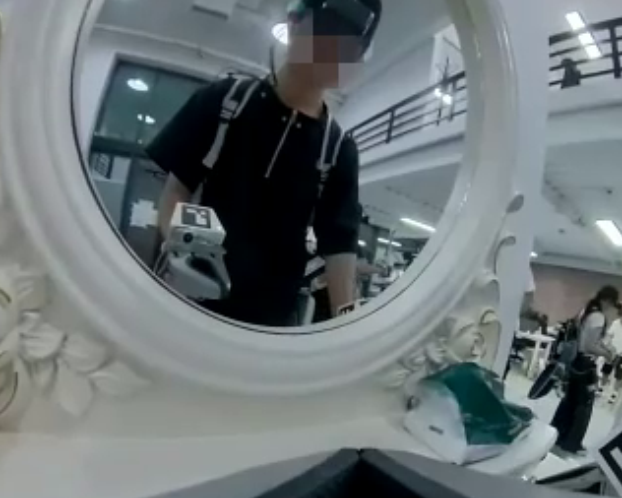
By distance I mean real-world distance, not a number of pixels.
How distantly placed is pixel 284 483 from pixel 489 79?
1.683 feet

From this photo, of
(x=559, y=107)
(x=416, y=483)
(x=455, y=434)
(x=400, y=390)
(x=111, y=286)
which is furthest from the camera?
(x=559, y=107)

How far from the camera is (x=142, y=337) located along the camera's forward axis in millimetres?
201

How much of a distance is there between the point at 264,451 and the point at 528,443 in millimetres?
318

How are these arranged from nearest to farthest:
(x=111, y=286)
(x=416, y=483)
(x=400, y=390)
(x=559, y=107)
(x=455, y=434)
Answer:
(x=416, y=483)
(x=111, y=286)
(x=455, y=434)
(x=400, y=390)
(x=559, y=107)

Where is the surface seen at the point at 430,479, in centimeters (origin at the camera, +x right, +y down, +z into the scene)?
(3.3, 6.5, 6.4)

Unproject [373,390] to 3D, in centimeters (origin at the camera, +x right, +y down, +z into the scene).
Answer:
(6.6, 15.4, 29.5)

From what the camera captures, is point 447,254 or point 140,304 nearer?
point 140,304

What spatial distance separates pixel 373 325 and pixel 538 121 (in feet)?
1.720

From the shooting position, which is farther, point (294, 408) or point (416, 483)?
point (294, 408)

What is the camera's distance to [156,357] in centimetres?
20.5

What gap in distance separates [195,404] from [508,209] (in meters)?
0.440

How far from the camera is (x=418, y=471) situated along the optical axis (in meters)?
0.070

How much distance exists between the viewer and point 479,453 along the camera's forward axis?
0.703 ft

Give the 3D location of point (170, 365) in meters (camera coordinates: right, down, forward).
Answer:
(-0.110, 0.084, 0.209)

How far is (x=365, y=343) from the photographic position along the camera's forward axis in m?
0.276

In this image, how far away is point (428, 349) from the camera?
33.0 centimetres

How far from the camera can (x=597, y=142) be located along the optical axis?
1775 millimetres

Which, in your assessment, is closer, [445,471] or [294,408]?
[445,471]

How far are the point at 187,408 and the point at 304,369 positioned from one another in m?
0.106

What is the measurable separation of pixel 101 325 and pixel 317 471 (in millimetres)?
190

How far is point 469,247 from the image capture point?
341 millimetres

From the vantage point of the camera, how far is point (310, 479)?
71 mm
